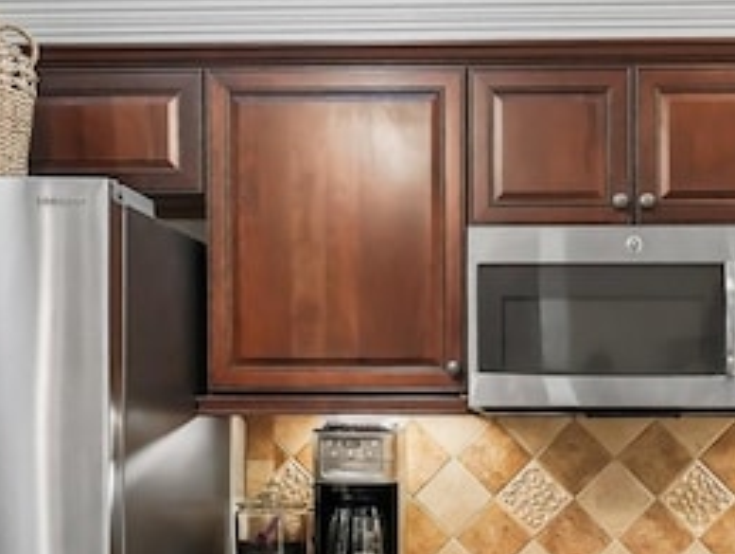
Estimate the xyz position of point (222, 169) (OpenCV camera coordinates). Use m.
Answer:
(-0.36, -0.26, 3.23)

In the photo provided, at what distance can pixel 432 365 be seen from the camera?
3120 mm

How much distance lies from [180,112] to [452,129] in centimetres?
69

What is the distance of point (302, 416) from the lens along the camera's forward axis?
3.23 metres

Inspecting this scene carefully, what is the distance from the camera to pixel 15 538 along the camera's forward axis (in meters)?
2.65

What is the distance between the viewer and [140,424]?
284 centimetres

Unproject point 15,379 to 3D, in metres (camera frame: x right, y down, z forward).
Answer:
(-0.73, 0.22, 2.69)

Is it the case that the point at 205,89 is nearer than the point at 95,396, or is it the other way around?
the point at 95,396

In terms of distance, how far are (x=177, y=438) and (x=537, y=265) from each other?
3.20 feet

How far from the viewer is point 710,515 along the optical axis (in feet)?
10.8

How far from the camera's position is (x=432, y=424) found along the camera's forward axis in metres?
3.44

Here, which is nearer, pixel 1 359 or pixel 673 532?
pixel 1 359

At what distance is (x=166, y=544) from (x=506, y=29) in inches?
63.7

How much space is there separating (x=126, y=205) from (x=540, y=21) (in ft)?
4.18

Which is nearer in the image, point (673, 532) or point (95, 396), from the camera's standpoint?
point (95, 396)

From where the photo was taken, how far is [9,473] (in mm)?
2668

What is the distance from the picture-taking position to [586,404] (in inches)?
117

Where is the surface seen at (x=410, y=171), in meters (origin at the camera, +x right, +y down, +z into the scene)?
(0.11, -0.26, 3.18)

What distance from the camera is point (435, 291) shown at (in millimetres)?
3133

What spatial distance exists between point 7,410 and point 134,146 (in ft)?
2.85

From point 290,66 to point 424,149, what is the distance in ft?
1.29
